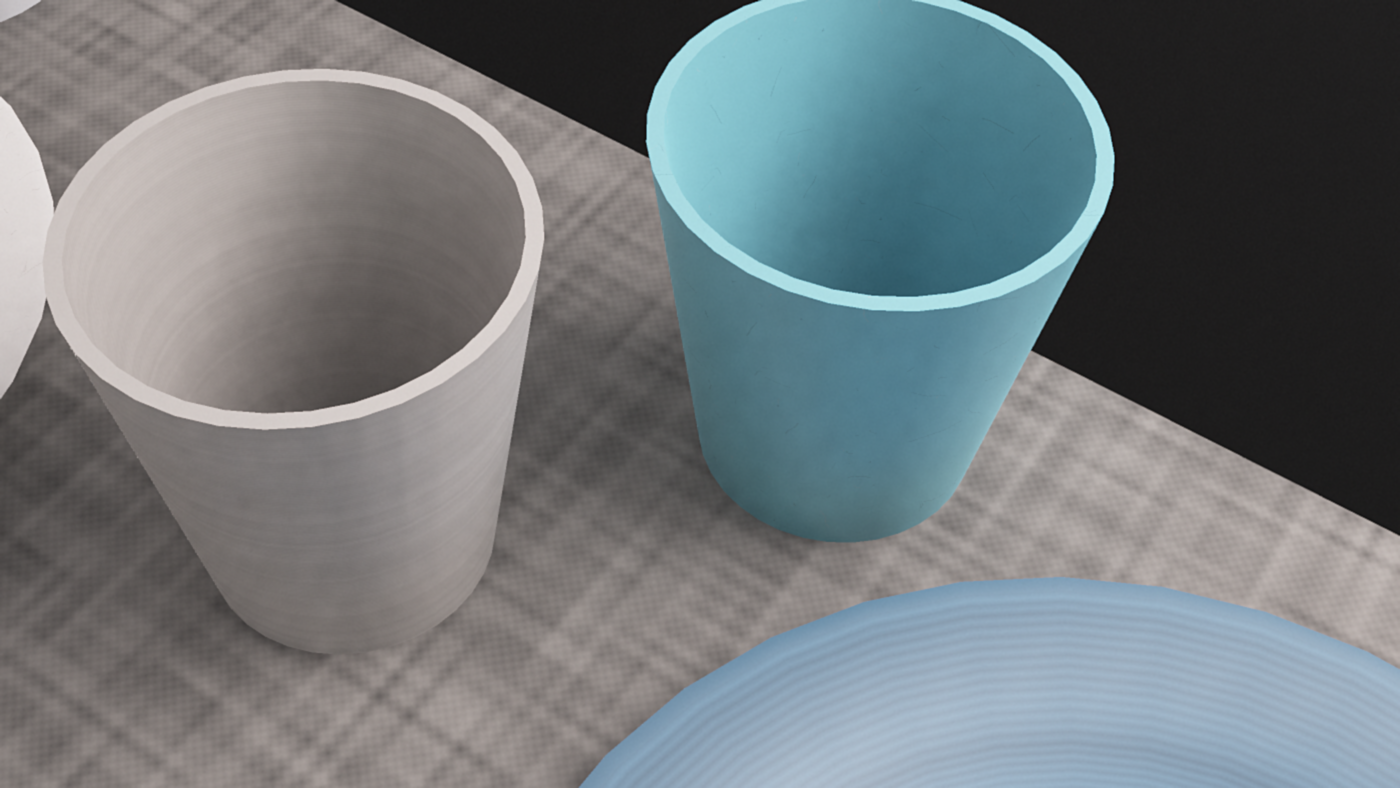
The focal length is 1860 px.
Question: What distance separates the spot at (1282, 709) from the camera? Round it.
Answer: approximately 13 inches

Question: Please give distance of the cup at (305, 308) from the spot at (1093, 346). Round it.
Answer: approximately 25 inches

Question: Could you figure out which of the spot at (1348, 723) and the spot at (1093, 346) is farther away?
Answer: the spot at (1093, 346)

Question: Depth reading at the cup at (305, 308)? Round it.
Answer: approximately 14 inches

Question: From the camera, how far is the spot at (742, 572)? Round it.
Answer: approximately 15 inches

